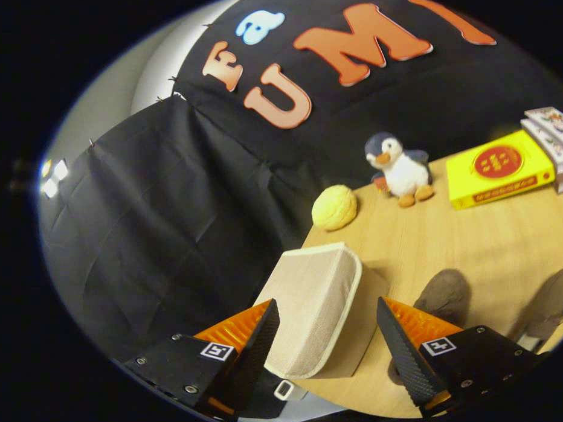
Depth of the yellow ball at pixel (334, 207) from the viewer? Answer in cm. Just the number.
60.1

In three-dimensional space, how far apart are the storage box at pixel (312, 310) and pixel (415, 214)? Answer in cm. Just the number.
38.5

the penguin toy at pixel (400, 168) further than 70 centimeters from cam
no

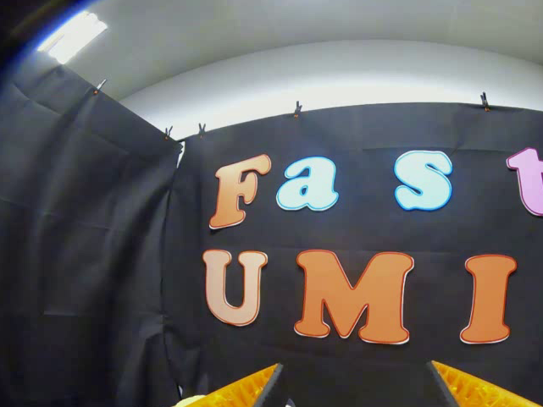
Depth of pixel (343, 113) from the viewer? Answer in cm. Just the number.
121.6

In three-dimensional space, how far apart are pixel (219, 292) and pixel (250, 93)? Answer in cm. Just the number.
147.3

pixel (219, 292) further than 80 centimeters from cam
yes

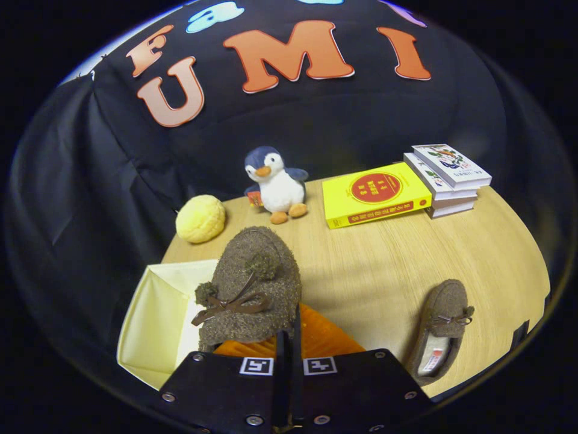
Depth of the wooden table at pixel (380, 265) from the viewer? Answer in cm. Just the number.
36.1

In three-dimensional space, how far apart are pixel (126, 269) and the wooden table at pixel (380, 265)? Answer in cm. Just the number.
106.8

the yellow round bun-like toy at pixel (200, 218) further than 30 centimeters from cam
yes

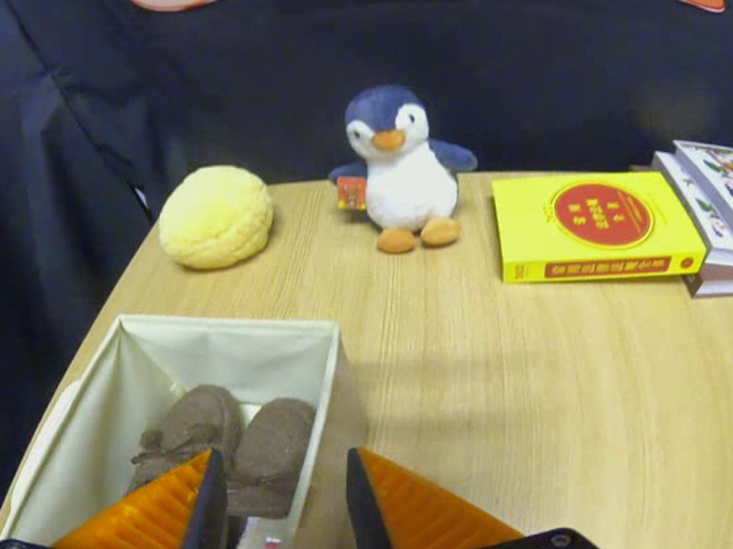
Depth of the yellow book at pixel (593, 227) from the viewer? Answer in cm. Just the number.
48.6

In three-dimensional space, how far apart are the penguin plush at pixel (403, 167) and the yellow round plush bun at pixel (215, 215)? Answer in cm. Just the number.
24.5

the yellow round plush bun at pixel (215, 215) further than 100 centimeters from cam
no

